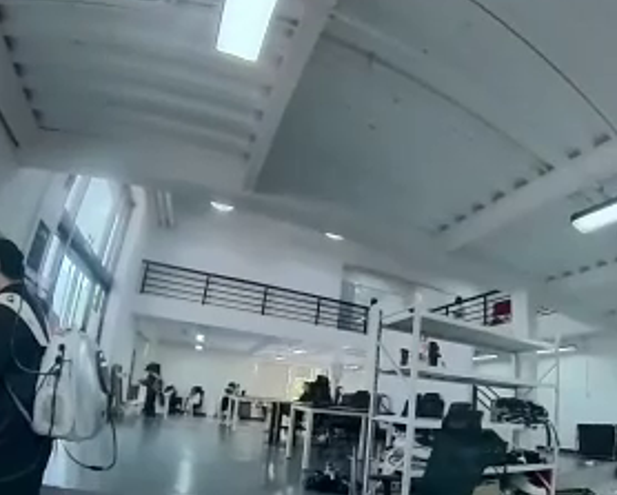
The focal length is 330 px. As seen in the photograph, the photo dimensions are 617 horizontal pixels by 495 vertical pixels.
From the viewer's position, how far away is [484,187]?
8.149 ft

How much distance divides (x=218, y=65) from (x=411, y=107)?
1120mm

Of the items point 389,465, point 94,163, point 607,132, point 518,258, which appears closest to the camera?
point 607,132

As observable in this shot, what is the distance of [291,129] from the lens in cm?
234.8

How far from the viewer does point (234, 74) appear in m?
1.981

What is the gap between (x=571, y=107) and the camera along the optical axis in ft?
5.423

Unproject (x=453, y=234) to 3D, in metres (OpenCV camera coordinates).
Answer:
(1.331, -0.171, 3.002)

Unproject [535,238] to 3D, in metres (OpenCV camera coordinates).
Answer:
(2.169, -0.203, 2.884)

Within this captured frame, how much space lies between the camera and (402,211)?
117.93 inches

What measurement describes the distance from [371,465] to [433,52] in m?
2.791

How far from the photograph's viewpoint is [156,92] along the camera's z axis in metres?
2.128

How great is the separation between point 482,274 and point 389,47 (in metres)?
2.589

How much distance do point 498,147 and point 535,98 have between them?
0.451m

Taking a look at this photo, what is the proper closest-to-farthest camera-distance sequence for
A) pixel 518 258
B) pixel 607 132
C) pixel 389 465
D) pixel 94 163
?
1. pixel 607 132
2. pixel 389 465
3. pixel 94 163
4. pixel 518 258

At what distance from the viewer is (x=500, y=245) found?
10.306 feet

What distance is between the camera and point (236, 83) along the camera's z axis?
2042mm

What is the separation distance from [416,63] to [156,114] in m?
1.666

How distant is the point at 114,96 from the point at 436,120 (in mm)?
2044

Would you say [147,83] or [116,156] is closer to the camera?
[147,83]

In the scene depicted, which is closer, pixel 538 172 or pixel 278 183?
pixel 538 172

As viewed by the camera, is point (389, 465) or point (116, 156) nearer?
point (389, 465)

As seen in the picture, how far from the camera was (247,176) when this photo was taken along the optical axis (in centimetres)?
257.6

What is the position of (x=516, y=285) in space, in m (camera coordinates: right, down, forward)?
(2.392, 0.324, 3.465)
